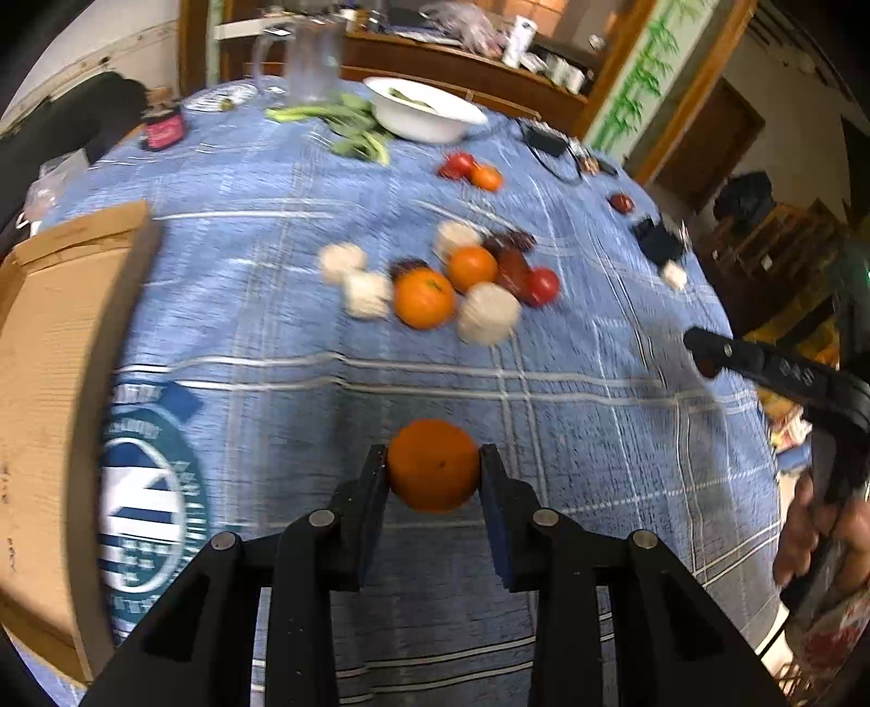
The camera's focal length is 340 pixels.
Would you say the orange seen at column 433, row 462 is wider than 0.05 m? Nope.
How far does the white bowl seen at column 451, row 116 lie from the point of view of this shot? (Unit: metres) 0.278 m.
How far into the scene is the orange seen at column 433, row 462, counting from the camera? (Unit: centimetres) 10.5 cm.
